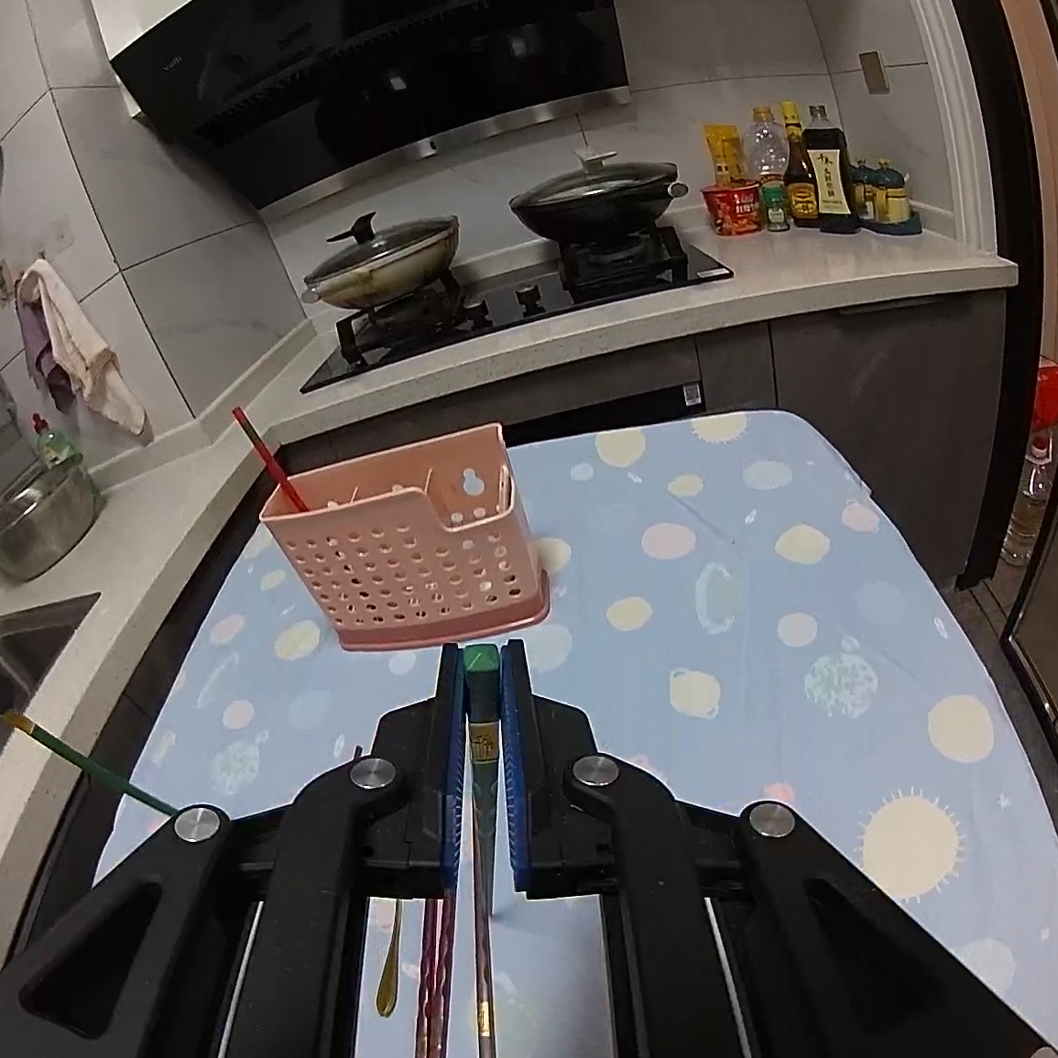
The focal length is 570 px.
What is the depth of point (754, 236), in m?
0.95
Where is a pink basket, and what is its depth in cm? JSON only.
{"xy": [411, 549], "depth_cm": 39.7}
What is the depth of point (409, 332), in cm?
100.8
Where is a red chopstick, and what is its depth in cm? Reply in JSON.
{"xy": [284, 483], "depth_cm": 44.0}
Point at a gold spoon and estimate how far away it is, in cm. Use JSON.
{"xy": [390, 963], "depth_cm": 24.9}
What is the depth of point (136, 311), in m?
0.77
